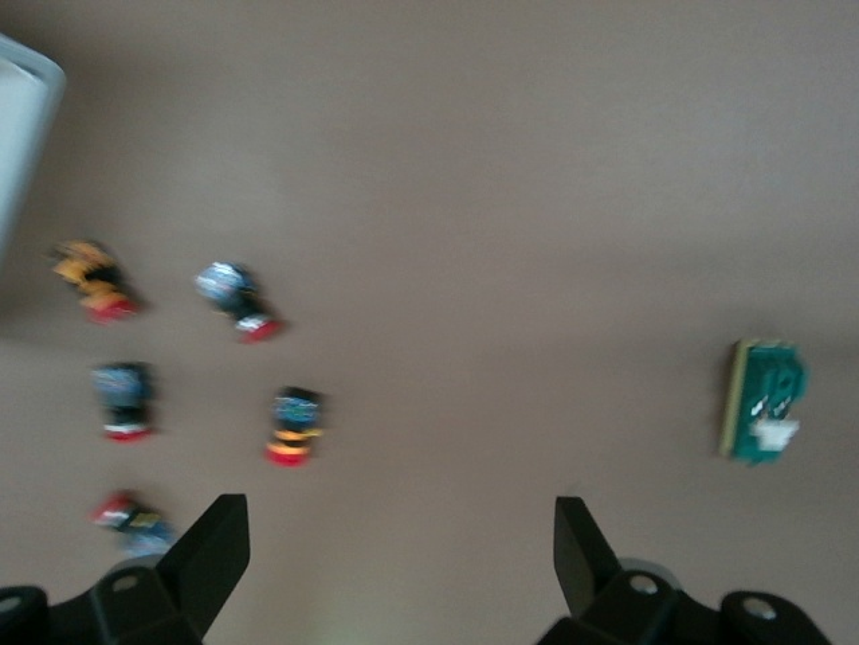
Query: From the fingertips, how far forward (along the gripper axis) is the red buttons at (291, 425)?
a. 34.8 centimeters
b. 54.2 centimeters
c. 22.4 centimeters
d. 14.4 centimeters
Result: a. 34.8 centimeters
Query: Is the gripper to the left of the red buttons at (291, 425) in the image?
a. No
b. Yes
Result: a. No
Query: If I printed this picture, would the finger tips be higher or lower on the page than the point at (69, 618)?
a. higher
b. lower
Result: a. higher
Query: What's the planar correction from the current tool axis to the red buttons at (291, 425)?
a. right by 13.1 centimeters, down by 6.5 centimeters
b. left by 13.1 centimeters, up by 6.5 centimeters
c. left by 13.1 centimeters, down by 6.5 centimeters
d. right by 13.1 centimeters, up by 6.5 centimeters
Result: c. left by 13.1 centimeters, down by 6.5 centimeters
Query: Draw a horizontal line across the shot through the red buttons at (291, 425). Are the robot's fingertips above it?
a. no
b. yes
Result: a. no
